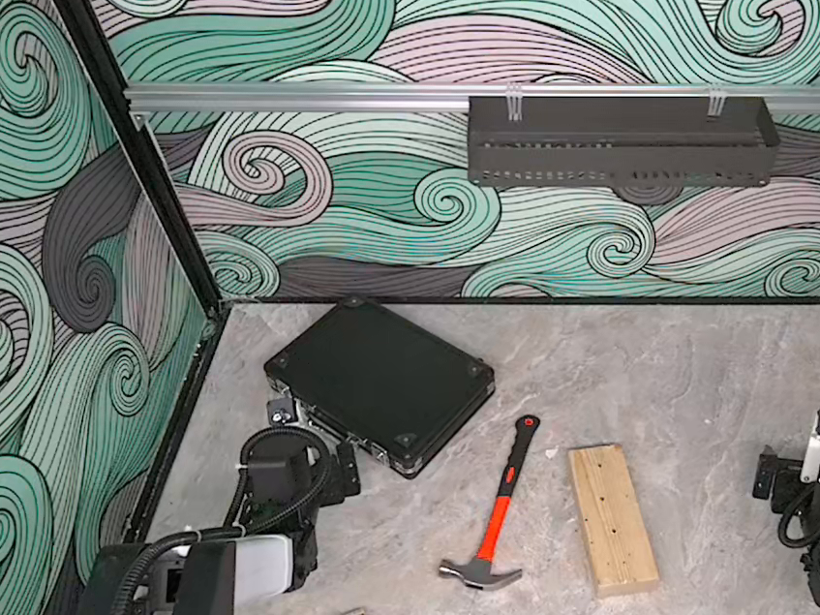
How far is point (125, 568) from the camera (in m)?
0.492
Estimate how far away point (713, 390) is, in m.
1.121
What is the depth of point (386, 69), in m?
0.957
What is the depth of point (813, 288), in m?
1.273
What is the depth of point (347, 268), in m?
1.234
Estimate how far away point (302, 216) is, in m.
1.140
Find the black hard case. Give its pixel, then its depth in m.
(363, 369), 1.059 m
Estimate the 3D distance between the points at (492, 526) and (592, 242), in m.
0.514
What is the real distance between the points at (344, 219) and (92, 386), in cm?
44.5
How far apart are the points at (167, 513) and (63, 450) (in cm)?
16.1
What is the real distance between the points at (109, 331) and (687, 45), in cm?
87.9
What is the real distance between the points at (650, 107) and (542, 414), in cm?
46.5
